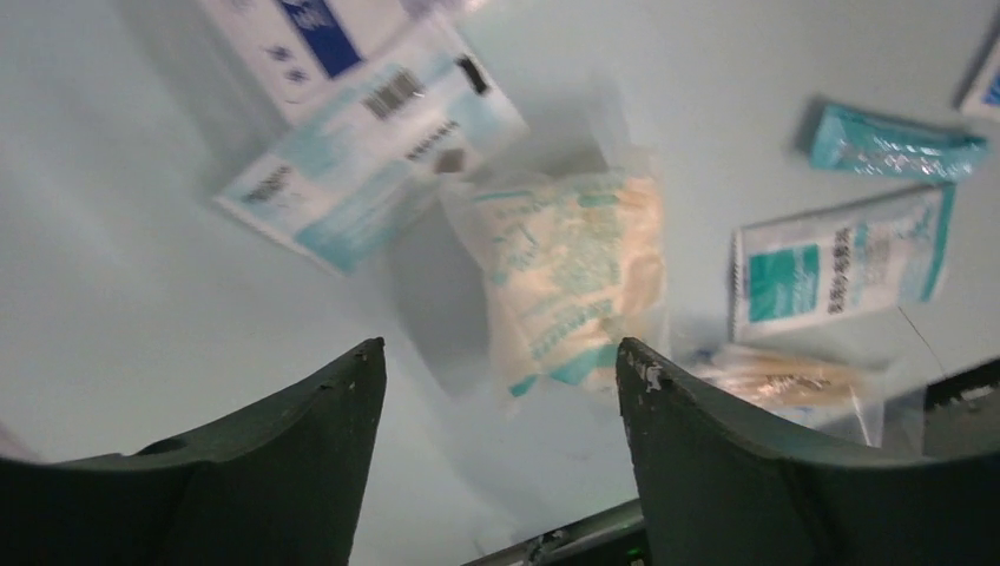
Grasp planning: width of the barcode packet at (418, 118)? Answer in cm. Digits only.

5.7

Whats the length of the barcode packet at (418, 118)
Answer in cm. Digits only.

10.3

